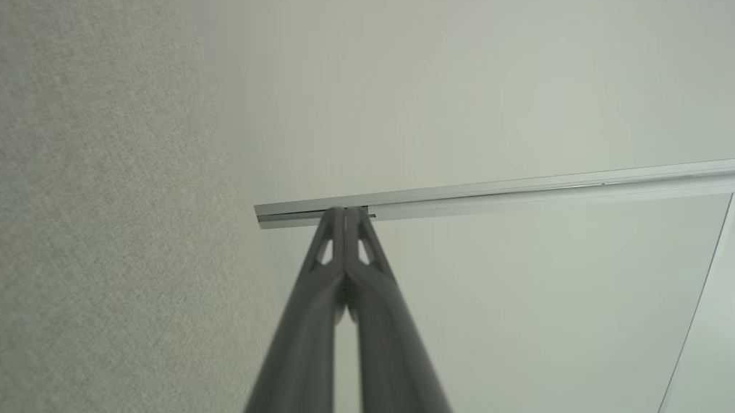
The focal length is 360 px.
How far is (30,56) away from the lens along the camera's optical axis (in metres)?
0.151

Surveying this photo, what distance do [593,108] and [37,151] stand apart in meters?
0.740

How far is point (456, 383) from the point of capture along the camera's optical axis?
968 millimetres

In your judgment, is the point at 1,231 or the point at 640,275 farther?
the point at 640,275

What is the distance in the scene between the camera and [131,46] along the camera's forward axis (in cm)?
22.1

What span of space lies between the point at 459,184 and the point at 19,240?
0.672m

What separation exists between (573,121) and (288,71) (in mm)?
529

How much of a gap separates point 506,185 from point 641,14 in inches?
13.90

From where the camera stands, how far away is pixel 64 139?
16.7cm

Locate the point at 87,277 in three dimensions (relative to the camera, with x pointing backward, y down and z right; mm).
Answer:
(-173, 36, -143)

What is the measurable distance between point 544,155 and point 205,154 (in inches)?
24.50

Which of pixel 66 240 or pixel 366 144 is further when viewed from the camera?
pixel 366 144

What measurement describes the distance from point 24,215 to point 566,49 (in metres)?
0.729

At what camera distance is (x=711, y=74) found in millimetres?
585

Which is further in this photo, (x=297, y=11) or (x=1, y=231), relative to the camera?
(x=297, y=11)

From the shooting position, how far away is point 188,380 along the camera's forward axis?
245 mm

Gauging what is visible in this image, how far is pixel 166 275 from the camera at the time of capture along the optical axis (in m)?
0.232

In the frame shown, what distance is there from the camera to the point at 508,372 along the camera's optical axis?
942mm

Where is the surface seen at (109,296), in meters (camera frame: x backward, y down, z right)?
(-0.186, 0.049, -0.140)

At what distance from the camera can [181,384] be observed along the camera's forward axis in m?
0.237

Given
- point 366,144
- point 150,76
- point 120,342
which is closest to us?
point 120,342

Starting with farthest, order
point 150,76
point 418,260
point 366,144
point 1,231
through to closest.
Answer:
1. point 418,260
2. point 366,144
3. point 150,76
4. point 1,231

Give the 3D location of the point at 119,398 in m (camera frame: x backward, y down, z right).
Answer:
(-0.186, 0.105, -0.135)
